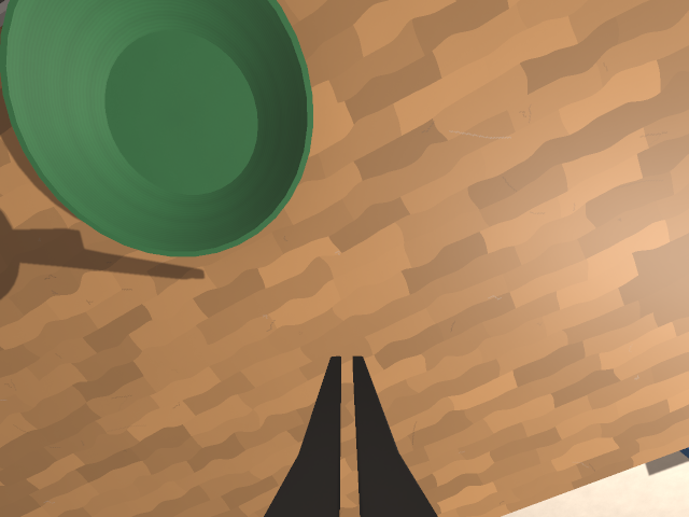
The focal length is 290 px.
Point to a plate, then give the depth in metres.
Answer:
[160, 114], 0.160 metres

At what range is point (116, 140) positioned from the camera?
0.16m

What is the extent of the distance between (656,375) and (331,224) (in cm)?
26.2

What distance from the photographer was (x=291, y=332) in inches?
7.92

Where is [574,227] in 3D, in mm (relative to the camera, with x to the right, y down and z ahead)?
(145, -19, 184)

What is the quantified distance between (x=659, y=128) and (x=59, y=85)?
327 millimetres

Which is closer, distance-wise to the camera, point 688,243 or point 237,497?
point 688,243

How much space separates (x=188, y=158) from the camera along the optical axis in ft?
0.55

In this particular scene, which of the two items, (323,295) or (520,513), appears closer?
(323,295)

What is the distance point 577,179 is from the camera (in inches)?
6.94

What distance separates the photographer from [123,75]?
15.5 cm

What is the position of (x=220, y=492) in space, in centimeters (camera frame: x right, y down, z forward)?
(-10.2, 19.1, 23.9)

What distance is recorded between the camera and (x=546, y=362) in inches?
8.27

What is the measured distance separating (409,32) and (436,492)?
32.8 centimetres

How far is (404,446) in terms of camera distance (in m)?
0.23

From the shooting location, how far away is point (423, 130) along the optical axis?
168 millimetres

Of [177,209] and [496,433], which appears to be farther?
[496,433]

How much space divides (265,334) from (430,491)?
0.19 m
